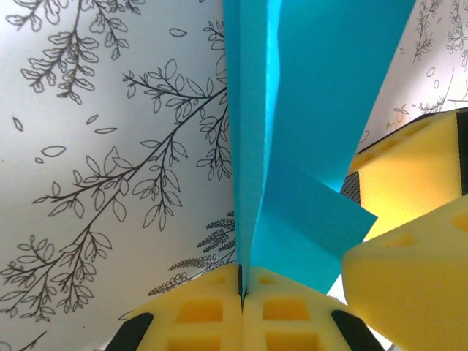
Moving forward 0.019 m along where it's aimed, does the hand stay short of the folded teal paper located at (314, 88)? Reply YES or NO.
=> YES
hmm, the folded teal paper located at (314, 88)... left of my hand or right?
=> right
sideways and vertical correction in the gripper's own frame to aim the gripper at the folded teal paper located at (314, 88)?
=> 0.025 m right, then 0.056 m up
